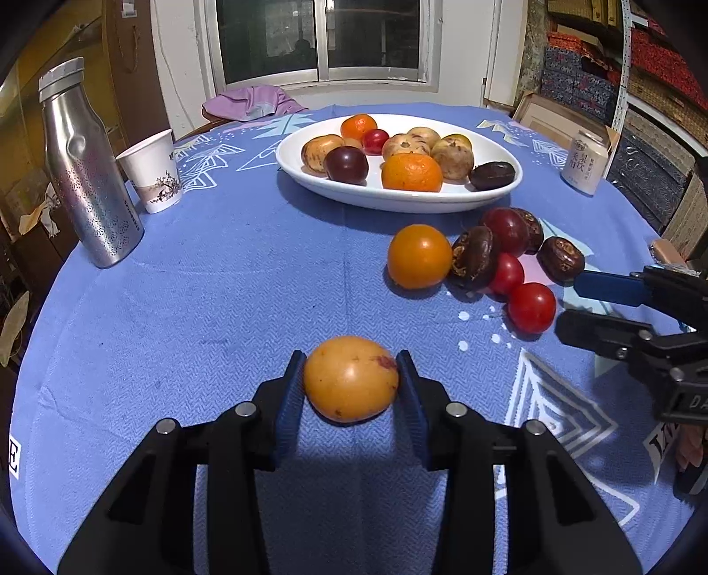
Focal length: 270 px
Relative to the camera, the purple cloth near [252, 103] sits at a depth of 32.0 inches.
Between the yellow-orange fruit near [351, 384] and the paper cup near [153, 171], the one lying at greater depth is the paper cup.
Relative to the camera, the white oval plate near [398, 199] sits at a depth of 6.7 inches.
The distance between the camera and the spot at [415, 107] comes out to 19.1 inches.
The estimated depth of the spot at [171, 342] from the camera is 5.6 inches.
